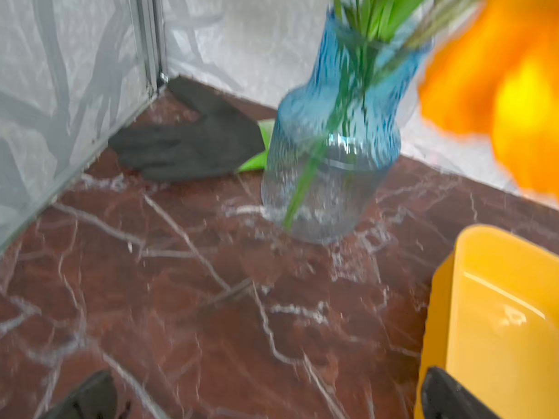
Prompt: Suppose someone pokes the yellow box at (532,333) so it slides left in the picture; does it go toward the centre or away from the centre of the frame?
Response: Toward the centre

Prompt: Sliding the camera sideways to centre the yellow box at (532,333), which way should it move, left or right?
Response: Right

